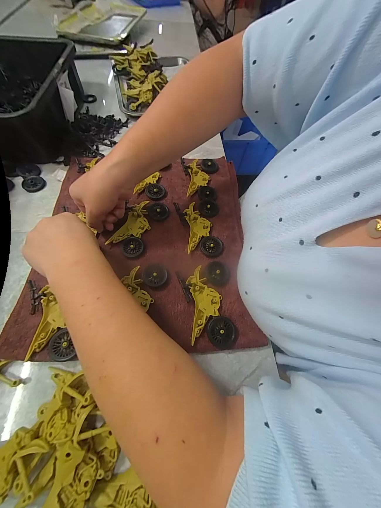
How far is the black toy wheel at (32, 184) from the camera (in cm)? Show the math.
Edges: (21, 184), (46, 184)
Real size: about 4.9 cm
Size in the image = 46 - 21 = 25 px
Focal length: about 180 px
Distance = focal length * real size / size in the image = 180 * 4.9 / 25 = 35.3 cm
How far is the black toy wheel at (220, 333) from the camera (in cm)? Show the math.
Edges: (222, 316), (222, 350)
Real size: about 4.6 cm
Size in the image = 350 - 316 = 34 px
Distance = focal length * real size / size in the image = 180 * 4.6 / 34 = 24.4 cm
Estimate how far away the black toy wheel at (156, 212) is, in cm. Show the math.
Edges: (147, 212), (169, 212)
Real size: about 4.1 cm
Size in the image = 169 - 147 = 22 px
Distance = focal length * real size / size in the image = 180 * 4.1 / 22 = 33.5 cm
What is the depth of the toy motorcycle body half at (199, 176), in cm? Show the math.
Edges: (194, 160), (194, 194)
Real size: about 7.0 cm
Size in the image = 194 - 160 = 34 px
Distance = focal length * real size / size in the image = 180 * 7.0 / 34 = 37.1 cm
